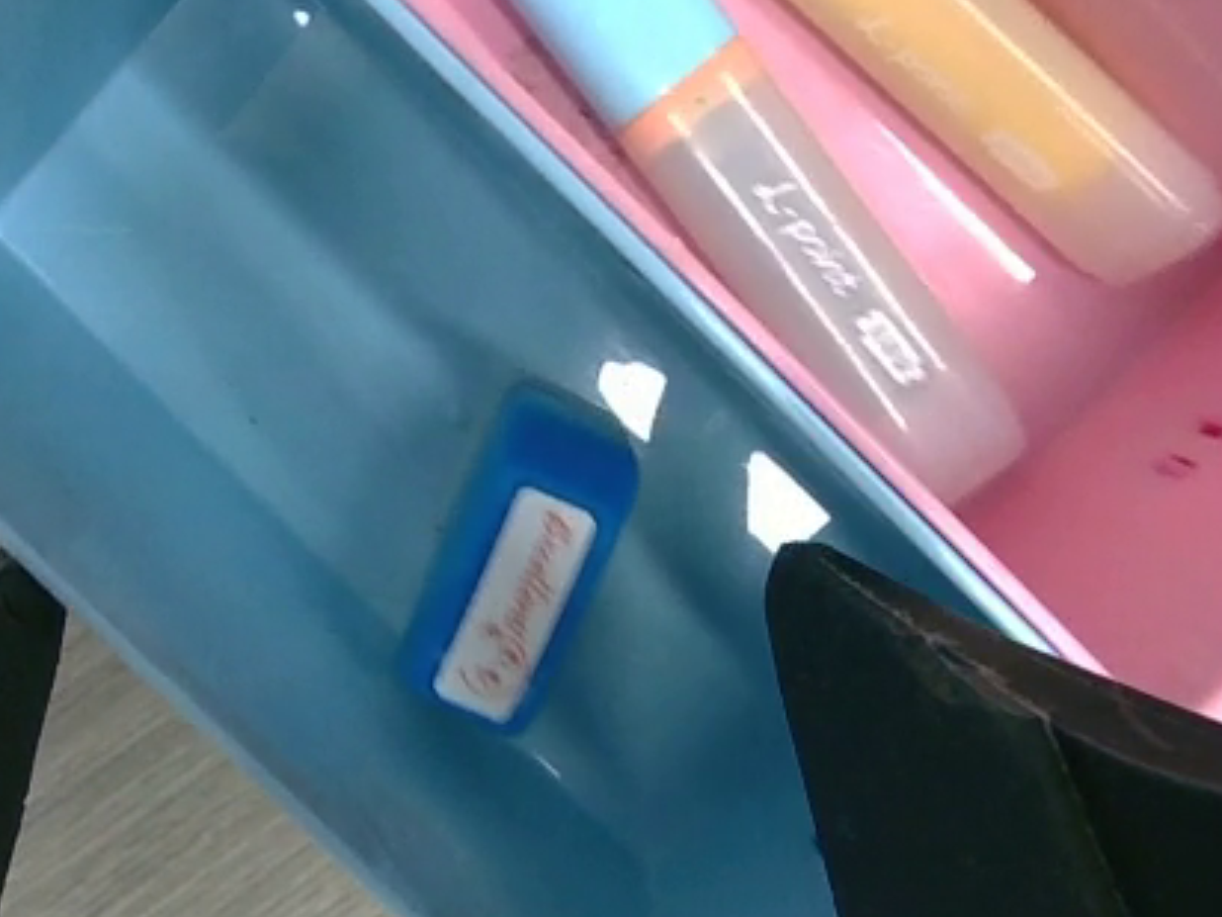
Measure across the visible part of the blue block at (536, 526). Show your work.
True size ≈ 5.2 cm
Edge pixels: (454, 706), (591, 406)
Apparent size = sqrt((591 - 454)^2 + (706 - 406)^2) = 330 px
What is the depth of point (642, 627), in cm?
19.9
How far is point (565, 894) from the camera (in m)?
0.171
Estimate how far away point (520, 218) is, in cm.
19.1
